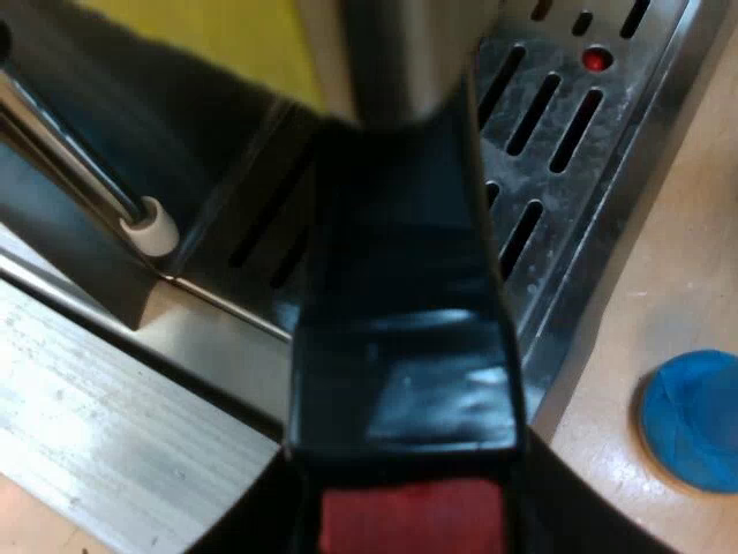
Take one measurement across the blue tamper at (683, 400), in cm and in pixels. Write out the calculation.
True span ≈ 4.6 cm
Edge pixels: (683, 353), (683, 485)
Span in the image = 485 - 353 = 132 px
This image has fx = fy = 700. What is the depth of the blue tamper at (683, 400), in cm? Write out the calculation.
Depth = focal length × true span / span in the image = 700 × 4.6 / 132 = 24.4 cm
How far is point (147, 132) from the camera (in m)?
0.20
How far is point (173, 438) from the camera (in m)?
0.22
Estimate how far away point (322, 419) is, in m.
0.07
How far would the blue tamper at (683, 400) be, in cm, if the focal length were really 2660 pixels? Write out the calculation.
Depth = focal length × true span / span in the image = 2660 × 4.6 / 132 = 92.7 cm
